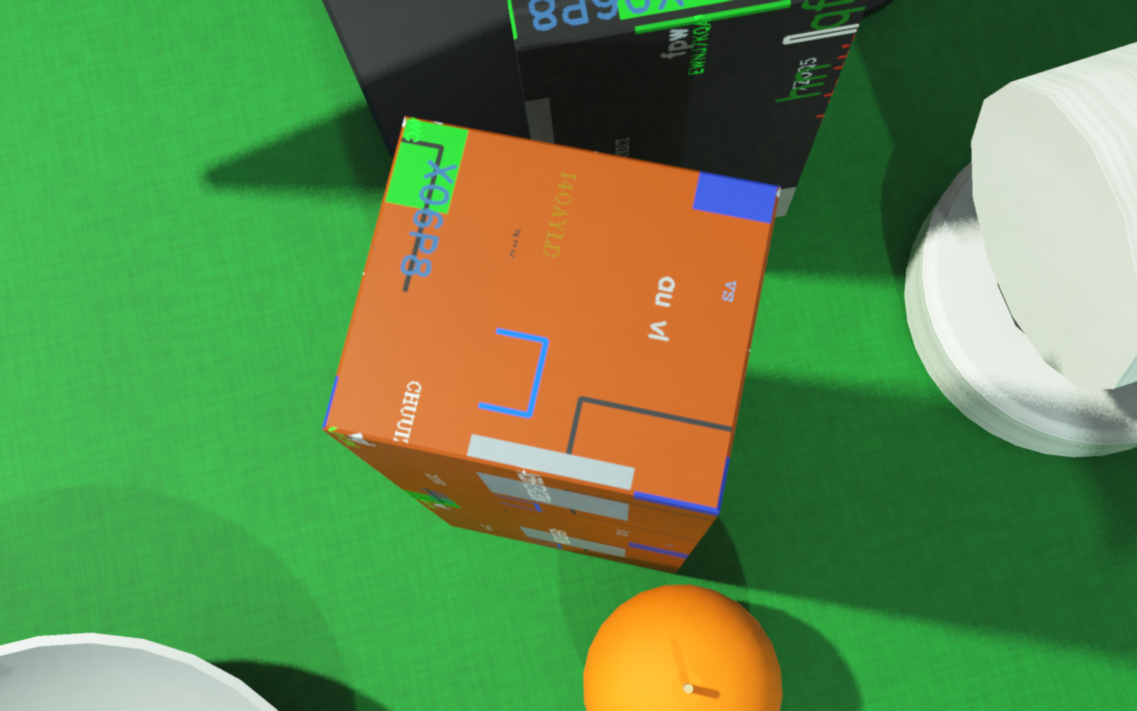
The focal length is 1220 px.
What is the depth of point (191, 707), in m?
0.403
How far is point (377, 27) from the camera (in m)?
0.474
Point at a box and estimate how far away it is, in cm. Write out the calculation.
Pixel: (554, 340)
Edges: (353, 309), (743, 383)
Apparent size = sqrt((743 - 353)^2 + (383 - 309)^2) = 397 px
True size: about 8.1 cm
Depth = focal length * true size / apparent size = 1220 * 8.1 / 397 = 24.9 cm
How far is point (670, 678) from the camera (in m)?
0.366
